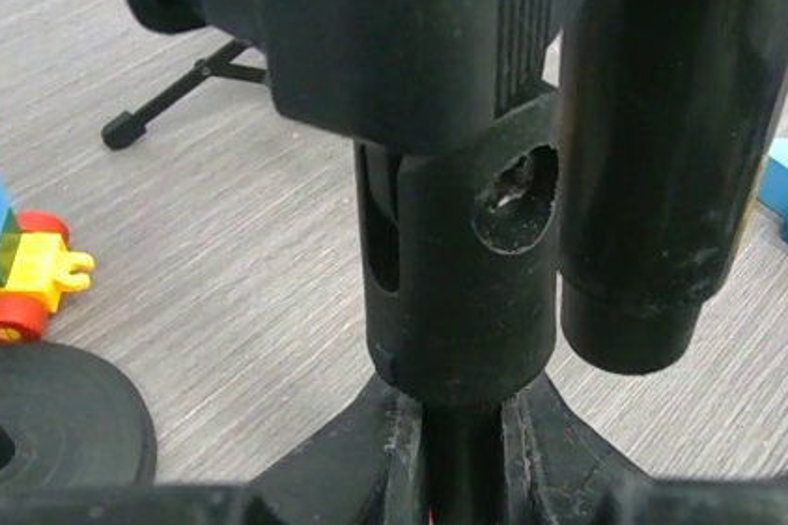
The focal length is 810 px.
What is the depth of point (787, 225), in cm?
46.3
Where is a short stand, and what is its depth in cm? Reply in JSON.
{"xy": [219, 66], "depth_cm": 43.6}
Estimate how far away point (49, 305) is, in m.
0.359
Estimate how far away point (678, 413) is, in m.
0.386
